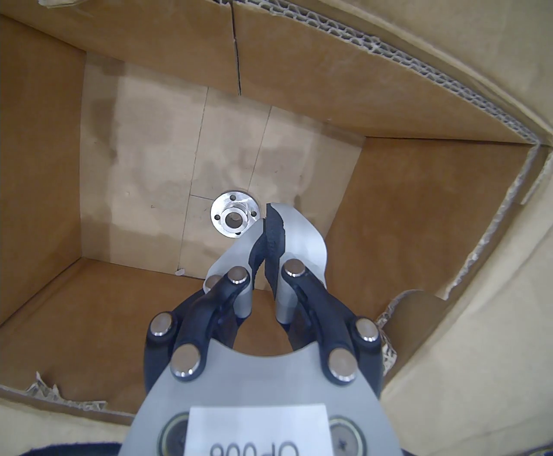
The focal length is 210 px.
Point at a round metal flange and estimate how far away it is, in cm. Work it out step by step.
Pixel: (235, 211)
Opposite edges: (216, 228), (251, 196)
Apparent size = sqrt((251 - 216)**2 + (228 - 196)**2) = 47 px
Actual size ~ 5.4 cm
Depth = focal length * actual size / apparent size = 210 * 5.4 / 47 = 24.1 cm
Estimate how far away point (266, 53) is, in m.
0.088
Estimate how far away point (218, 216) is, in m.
0.236
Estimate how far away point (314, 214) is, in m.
0.251
